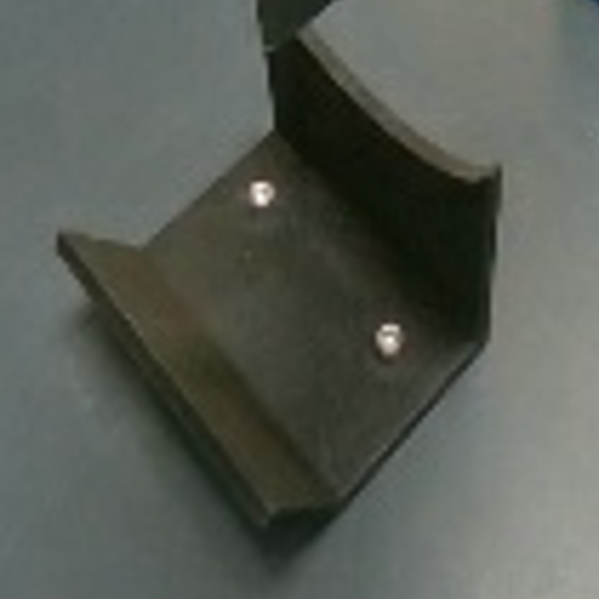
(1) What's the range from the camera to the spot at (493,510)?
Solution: Approximately 305 millimetres.
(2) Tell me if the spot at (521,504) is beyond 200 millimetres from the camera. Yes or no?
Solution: Yes.
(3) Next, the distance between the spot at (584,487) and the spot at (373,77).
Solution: Approximately 177 millimetres.
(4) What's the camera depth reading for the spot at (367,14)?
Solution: Approximately 428 millimetres.
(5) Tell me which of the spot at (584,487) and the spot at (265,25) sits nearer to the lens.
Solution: The spot at (265,25).
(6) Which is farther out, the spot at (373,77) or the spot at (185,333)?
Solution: The spot at (373,77).
